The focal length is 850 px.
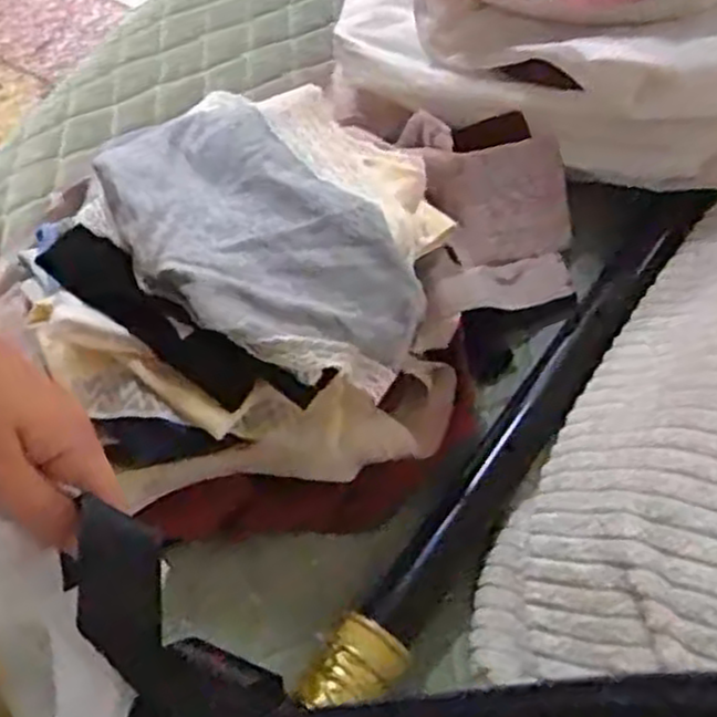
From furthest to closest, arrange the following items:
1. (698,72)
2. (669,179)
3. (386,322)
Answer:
(669,179) > (698,72) > (386,322)

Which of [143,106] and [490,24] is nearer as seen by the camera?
[490,24]

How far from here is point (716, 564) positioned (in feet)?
1.095

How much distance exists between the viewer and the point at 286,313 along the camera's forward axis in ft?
1.290

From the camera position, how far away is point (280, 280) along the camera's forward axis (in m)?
0.399

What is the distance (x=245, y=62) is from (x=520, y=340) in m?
0.334

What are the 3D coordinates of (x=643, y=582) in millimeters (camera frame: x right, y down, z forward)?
(122, 95, 359)

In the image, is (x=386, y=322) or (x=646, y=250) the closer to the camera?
(x=386, y=322)

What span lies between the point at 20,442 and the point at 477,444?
0.264 m

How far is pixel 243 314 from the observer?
1.253ft

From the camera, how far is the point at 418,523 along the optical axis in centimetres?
47.9

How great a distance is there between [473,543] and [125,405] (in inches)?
8.01

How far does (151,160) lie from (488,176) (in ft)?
0.741

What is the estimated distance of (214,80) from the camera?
670 mm

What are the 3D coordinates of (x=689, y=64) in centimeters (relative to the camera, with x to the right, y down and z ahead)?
(19.1, -16.9, 47.8)

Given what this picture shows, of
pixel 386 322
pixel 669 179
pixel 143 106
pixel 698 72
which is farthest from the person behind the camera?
pixel 143 106

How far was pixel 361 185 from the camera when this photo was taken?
1.399 ft

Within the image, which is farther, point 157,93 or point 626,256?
point 157,93

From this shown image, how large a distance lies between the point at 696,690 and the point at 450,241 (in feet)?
0.958

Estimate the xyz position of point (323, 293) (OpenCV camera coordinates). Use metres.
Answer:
(-0.016, -0.031, 0.398)

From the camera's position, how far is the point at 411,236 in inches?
16.57

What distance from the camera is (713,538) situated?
0.340 metres

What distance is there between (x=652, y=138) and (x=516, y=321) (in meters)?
0.139
